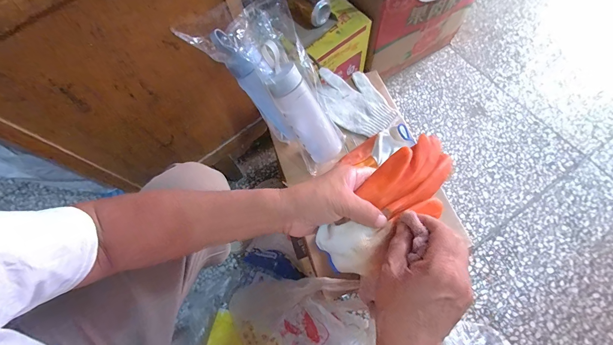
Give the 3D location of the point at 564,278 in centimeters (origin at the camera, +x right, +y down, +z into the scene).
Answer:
(66.7, 27.3, 72.2)

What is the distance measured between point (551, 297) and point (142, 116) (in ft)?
3.363

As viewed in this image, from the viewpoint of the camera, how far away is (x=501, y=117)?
92.1 centimetres

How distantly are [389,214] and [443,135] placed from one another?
28.25 inches

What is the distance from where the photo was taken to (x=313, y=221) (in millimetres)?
287

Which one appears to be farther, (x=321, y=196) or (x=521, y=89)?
(x=521, y=89)

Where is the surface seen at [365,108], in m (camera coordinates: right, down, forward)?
(0.133, -0.143, 0.626)

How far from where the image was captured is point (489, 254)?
754 millimetres

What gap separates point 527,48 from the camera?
103.6 centimetres

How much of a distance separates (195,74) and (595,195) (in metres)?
1.106

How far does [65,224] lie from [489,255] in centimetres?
88.9

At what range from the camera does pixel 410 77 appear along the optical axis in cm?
100.6

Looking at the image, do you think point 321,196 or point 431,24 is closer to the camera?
point 321,196

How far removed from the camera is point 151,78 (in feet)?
1.471

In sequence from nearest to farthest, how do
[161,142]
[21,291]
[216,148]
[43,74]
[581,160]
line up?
1. [21,291]
2. [43,74]
3. [161,142]
4. [216,148]
5. [581,160]

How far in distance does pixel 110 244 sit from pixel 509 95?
1.164 meters

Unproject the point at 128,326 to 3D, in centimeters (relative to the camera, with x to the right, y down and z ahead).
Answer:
(-24.2, 20.9, 37.9)

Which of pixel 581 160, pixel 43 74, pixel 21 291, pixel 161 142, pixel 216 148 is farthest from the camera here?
pixel 581 160

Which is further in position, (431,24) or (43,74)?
(431,24)

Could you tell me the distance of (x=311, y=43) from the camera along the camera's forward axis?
0.722m

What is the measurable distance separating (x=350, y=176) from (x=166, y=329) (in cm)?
34.9

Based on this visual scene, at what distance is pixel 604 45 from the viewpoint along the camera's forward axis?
104.0 cm

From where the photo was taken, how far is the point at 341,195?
11.12 inches
